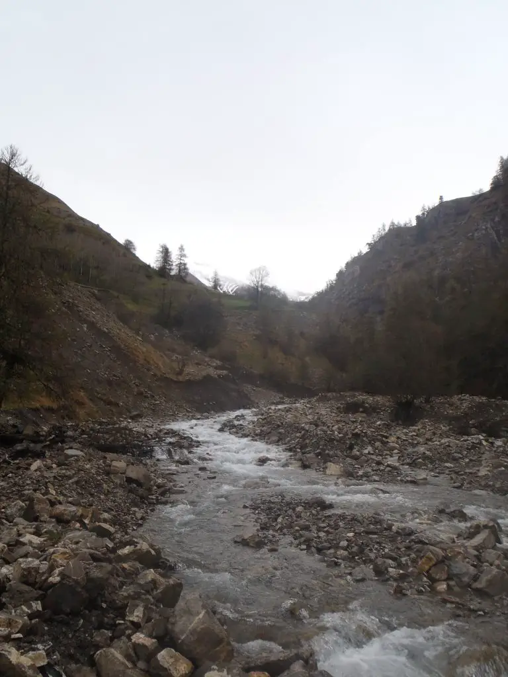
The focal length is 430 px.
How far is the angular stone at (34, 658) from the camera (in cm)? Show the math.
Edge pixels: (25, 657), (47, 657)
Physical span ≈ 22.1 cm
Span in the image = 47 - 25 = 22 px
Depth = focal length × physical span / span in the image = 430 × 22.1 / 22 = 432.0 cm
